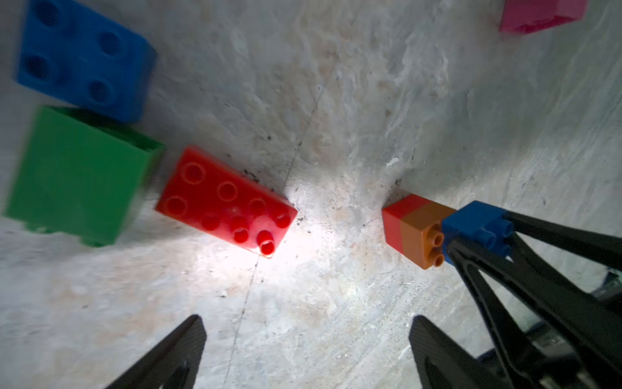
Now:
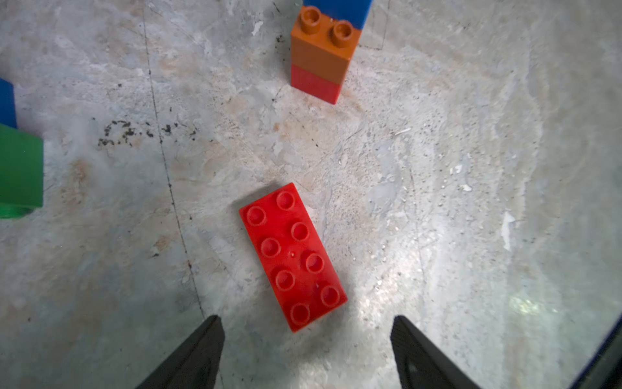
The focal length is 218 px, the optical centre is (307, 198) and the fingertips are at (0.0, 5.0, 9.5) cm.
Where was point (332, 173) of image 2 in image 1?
[359, 290]
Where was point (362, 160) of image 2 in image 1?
[379, 290]
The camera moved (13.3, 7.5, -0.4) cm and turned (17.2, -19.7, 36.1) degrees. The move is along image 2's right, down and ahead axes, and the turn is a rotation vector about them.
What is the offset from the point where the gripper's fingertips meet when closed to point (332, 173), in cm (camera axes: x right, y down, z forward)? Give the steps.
Same point in image 1: (359, 290)
Lens distortion: small
With the camera's turn undone = (359, 290) rotated by (-17.2, 19.7, -36.1) degrees = (559, 307)
Disparity in x = 559 - 332 = 227 px
Pixels from centre = 559 - 307 = 252 px
Depth = (focal length × move right - pixels from centre × move ahead) / disparity = (218 × 13.3 - 252 × (-0.4)) / 227 = (2899.4 - (-100.8)) / 227 = 3000.2 / 227 = 13.2 cm
Right of the camera = (x - centre x) × depth / focal length = (332 - 307) × 13.2 / 218 = 1.5 cm
Down from the camera = (y - centre y) × depth / focal length = (173 - 198) × 13.2 / 218 = -1.5 cm
From the fingertips = (right, down, depth) - fingertips = (1.5, -1.5, 13.2) - (0.0, 5.0, 9.5) = (1.5, -6.5, 3.7) cm
Would the fingertips close on that exact spot? no
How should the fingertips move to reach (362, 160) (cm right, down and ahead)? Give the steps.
Same point in image 1: (379, 290)
Lens distortion: small
With the camera's turn undone = (379, 290) rotated by (-17.2, 19.7, -36.1) degrees = (589, 292)
Disparity in x = 589 - 362 = 227 px
Pixels from centre = 589 - 307 = 282 px
Depth = (focal length × move right - pixels from centre × move ahead) / disparity = (218 × 13.3 - 282 × (-0.4)) / 227 = (2899.4 - (-112.8)) / 227 = 3012.2 / 227 = 13.3 cm
Right of the camera = (x - centre x) × depth / focal length = (362 - 307) × 13.3 / 218 = 3.4 cm
Down from the camera = (y - centre y) × depth / focal length = (160 - 198) × 13.3 / 218 = -2.3 cm
From the fingertips = (right, down, depth) - fingertips = (3.4, -2.3, 13.3) - (0.0, 5.0, 9.5) = (3.4, -7.3, 3.8) cm
Would the fingertips close on that exact spot? no
